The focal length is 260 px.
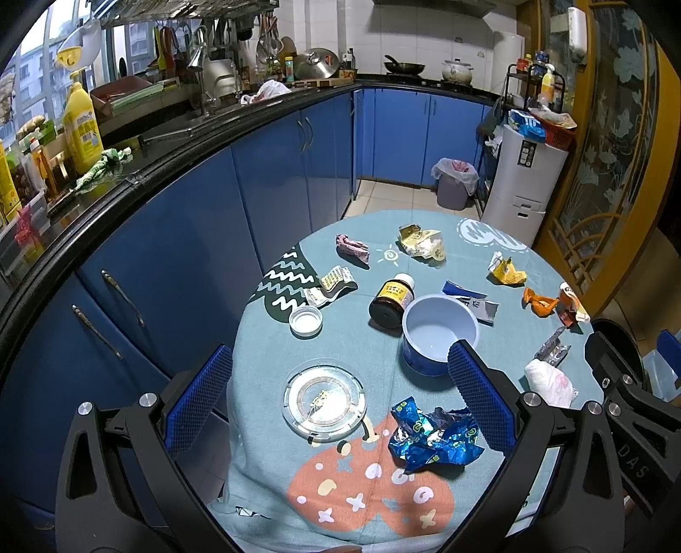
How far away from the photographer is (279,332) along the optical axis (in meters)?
0.310

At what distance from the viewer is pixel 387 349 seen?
0.956 ft

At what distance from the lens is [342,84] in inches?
42.37

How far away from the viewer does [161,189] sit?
31.6 cm

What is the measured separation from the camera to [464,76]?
1318 mm

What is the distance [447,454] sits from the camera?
0.176m

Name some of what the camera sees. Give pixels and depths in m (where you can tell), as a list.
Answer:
- crumpled blue foil wrapper (432, 436): 0.196 m
- white lid (305, 320): 0.317 m
- clear glass ashtray (325, 397)
- brown bottle (392, 300): 0.287 m

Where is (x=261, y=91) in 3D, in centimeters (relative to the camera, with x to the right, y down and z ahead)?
(-32.9, -77.7, 88.7)

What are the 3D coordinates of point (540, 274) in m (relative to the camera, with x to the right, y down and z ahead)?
(0.365, 0.002, 0.371)

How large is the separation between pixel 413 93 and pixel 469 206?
0.880m

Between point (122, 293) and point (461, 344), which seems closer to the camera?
point (461, 344)

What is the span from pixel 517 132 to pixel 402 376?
1.263 metres

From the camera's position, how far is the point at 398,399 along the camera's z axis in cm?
24.6

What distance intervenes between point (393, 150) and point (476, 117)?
0.664 metres

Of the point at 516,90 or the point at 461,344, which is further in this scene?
the point at 516,90

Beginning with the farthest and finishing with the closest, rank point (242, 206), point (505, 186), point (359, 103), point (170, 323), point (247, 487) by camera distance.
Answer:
point (359, 103) > point (505, 186) > point (242, 206) > point (170, 323) > point (247, 487)

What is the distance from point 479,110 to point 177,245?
1837 millimetres

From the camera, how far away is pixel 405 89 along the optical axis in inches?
53.86
